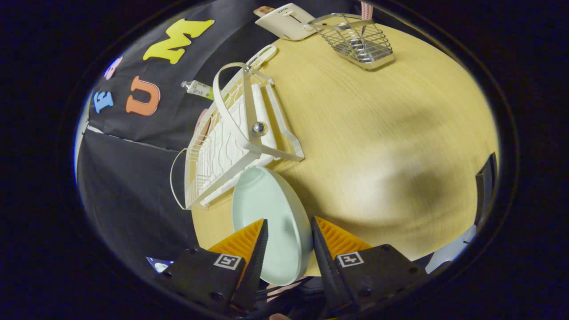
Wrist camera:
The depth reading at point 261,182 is 0.202 meters.
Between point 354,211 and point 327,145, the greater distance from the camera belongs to point 327,145.
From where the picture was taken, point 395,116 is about 0.120 meters away.
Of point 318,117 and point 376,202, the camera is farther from point 318,117.
